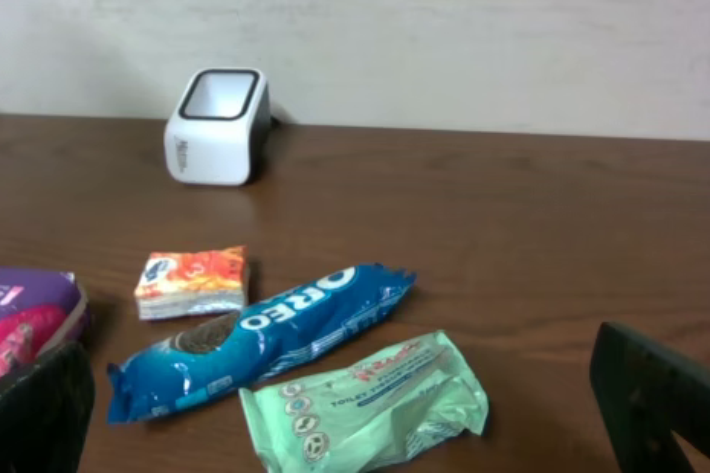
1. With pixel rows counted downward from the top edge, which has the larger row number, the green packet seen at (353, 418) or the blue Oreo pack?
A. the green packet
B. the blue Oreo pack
A.
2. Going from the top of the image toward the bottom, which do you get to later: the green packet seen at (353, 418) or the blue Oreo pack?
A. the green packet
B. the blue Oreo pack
A.
